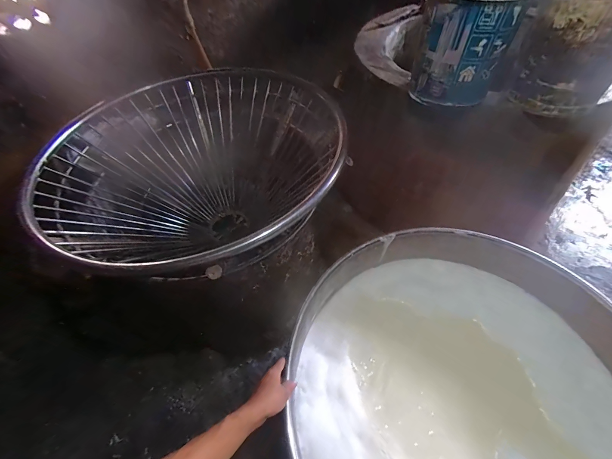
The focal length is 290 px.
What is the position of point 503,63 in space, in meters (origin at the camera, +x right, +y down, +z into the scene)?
(0.642, -0.541, 0.941)

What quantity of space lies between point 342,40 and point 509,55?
52.59 inches

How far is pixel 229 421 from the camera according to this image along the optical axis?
0.447 metres

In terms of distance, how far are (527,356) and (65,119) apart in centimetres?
141.1

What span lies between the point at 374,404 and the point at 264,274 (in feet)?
1.440

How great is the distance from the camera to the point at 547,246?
1651 millimetres

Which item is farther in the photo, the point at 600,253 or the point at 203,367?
the point at 600,253

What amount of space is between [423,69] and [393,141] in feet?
1.291

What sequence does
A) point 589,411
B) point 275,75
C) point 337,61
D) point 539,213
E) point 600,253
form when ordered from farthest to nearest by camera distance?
point 337,61 → point 600,253 → point 539,213 → point 275,75 → point 589,411

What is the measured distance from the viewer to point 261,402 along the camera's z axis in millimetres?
484

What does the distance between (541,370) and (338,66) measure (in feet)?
6.758

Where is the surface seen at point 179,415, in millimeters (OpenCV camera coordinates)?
(-552, 812, 1264)

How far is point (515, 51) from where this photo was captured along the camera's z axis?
0.896 meters

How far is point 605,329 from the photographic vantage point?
0.699 m

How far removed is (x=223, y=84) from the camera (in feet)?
3.592

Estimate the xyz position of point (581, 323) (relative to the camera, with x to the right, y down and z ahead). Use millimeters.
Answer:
(712, 242, 746)

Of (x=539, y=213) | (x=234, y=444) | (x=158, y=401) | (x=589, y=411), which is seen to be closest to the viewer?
(x=234, y=444)

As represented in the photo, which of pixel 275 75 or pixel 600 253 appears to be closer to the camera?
pixel 275 75

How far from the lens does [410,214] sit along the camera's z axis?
1422 millimetres

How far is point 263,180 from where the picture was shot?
1143mm

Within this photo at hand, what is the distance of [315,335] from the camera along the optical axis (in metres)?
0.763

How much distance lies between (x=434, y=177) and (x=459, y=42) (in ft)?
1.934

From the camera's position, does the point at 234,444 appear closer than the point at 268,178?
Yes
